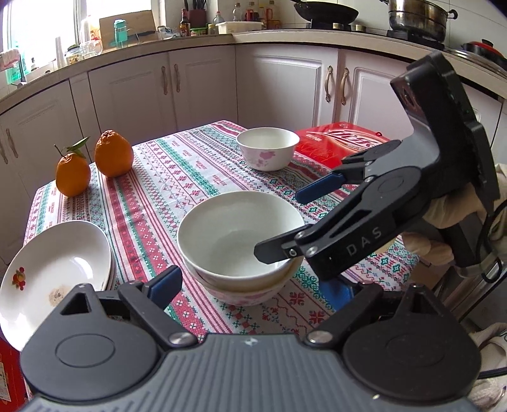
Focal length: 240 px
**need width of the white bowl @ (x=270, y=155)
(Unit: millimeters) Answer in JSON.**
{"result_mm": 90}

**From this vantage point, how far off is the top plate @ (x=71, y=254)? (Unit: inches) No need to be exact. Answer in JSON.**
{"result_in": 10}

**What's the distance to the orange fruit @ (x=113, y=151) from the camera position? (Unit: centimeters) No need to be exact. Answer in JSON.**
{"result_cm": 38}

